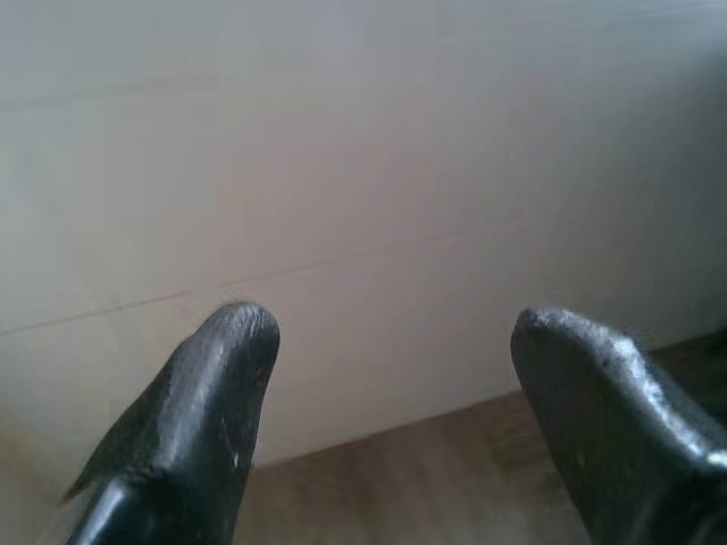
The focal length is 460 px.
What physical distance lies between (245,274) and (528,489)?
640mm

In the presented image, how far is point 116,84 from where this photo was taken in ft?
1.352

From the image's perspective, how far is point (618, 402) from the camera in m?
0.066

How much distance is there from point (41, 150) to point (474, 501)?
81.9 cm

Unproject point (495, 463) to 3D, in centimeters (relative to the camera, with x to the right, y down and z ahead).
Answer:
(24.0, 35.7, 85.6)

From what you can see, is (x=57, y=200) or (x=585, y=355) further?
(x=57, y=200)

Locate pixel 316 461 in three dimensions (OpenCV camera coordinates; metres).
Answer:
(-0.096, 0.355, 0.863)

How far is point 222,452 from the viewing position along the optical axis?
0.067 metres

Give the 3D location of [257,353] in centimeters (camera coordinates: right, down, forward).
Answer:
(-2.1, 1.5, 8.8)

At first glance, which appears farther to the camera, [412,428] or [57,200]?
[412,428]

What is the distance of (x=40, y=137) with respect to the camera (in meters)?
0.424

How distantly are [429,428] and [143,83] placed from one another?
2.476ft

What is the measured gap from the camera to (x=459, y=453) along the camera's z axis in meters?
0.868

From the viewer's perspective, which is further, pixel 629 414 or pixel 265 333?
pixel 265 333

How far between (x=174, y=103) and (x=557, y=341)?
45.0cm

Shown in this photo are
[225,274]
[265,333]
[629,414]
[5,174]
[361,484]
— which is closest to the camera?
[629,414]

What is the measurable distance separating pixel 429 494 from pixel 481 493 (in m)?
0.092

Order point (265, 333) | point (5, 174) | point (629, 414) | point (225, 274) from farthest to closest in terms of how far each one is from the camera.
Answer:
point (225, 274) → point (5, 174) → point (265, 333) → point (629, 414)

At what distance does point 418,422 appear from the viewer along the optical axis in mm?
918

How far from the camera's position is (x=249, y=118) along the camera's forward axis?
46.5 cm

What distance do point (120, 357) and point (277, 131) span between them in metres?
0.393

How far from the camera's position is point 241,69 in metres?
0.433

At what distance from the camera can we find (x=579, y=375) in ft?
0.250
